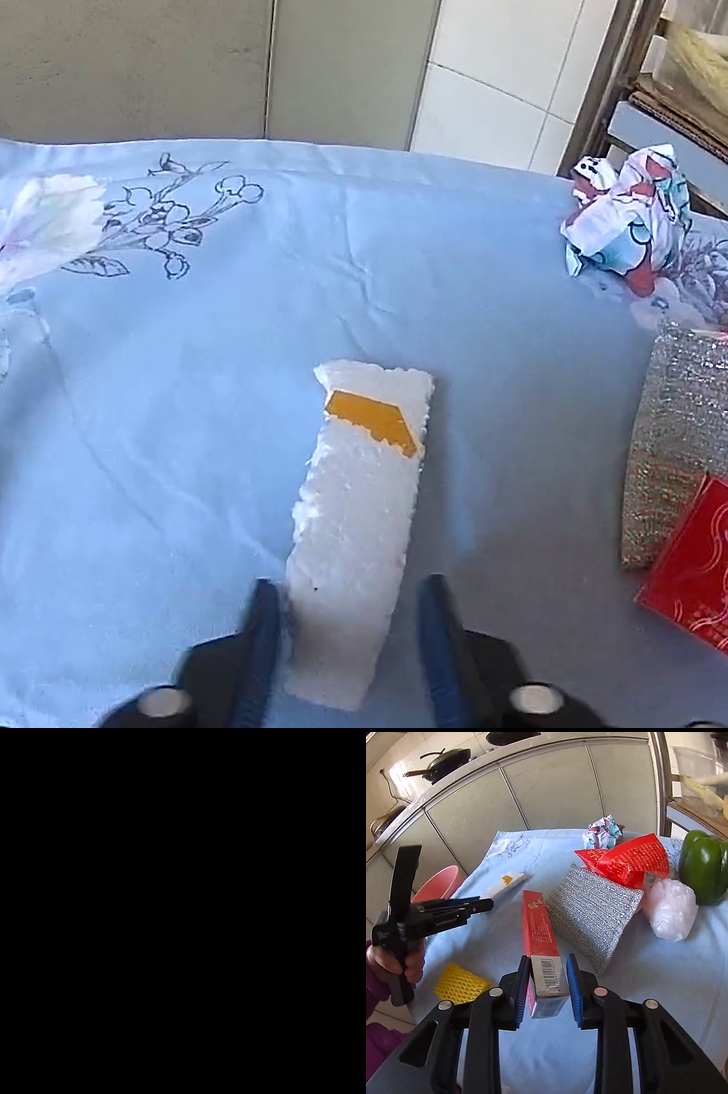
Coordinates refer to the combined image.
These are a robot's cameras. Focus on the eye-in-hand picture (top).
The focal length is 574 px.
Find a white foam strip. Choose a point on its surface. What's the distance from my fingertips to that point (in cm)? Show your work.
Where the fingertips would meet: at (350, 599), depth ≈ 13.1 cm
White foam strip: at (360, 514), depth ≈ 13.1 cm
Ahead = object depth - fingertip depth = 13.1 - 13.1 = 0.0 cm
Right of the fingertips ≈ 0.2 cm
Down from the fingertips ≈ -2.0 cm
Distance = √(ahead² + right² + down²) = √(0.0² + 0.2² + (-2.0)²) = 2.0 cm
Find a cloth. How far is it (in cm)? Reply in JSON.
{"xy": [76, 471], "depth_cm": 14.5}
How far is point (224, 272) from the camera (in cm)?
19.3
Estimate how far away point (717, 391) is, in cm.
15.9
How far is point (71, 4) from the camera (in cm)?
39.6
